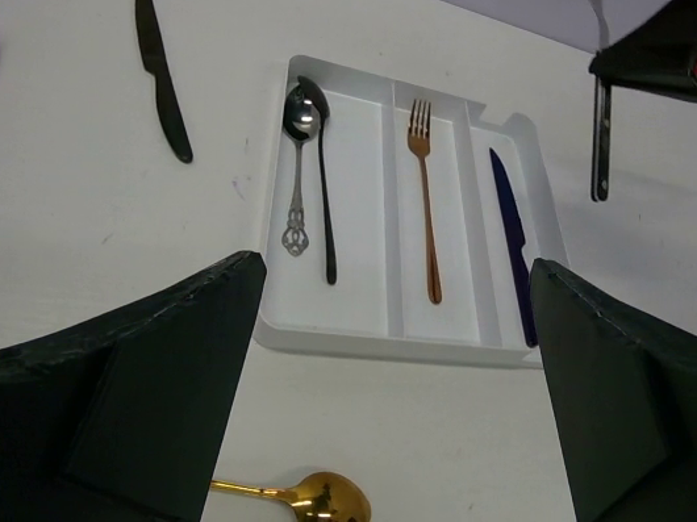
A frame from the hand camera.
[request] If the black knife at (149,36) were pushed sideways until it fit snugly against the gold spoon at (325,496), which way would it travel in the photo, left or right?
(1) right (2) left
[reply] (1)
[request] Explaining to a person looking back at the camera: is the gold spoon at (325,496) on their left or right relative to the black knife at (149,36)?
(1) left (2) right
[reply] (1)
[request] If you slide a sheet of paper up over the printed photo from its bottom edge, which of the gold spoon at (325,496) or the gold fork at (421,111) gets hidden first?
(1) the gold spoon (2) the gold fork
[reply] (1)
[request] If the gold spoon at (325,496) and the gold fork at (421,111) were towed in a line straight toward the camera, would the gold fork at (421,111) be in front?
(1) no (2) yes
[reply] (1)
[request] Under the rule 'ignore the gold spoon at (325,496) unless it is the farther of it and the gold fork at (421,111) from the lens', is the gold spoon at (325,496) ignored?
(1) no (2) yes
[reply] (2)
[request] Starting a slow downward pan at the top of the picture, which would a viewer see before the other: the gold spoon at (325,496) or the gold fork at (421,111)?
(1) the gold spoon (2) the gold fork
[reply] (2)
